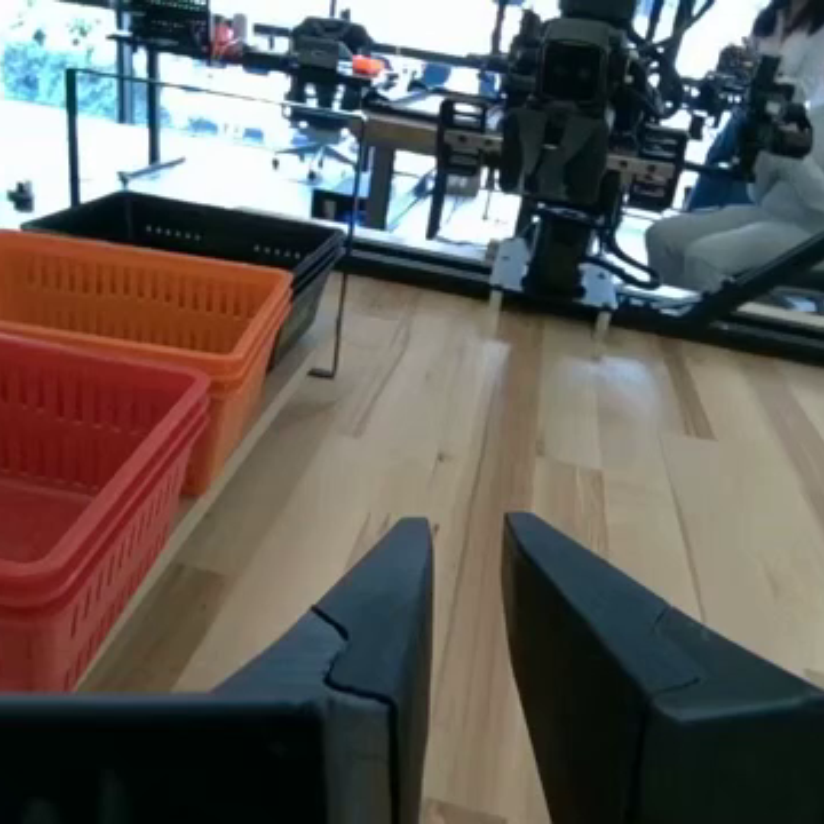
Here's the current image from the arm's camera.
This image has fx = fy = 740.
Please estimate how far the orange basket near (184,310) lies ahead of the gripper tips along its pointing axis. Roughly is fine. Approx. 27cm.
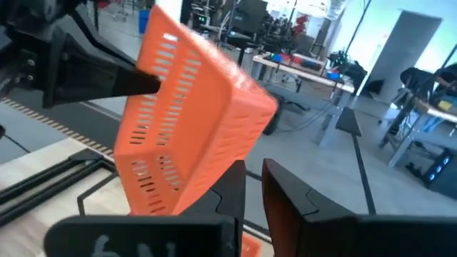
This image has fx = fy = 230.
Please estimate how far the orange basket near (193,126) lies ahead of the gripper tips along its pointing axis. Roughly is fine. Approx. 12cm.
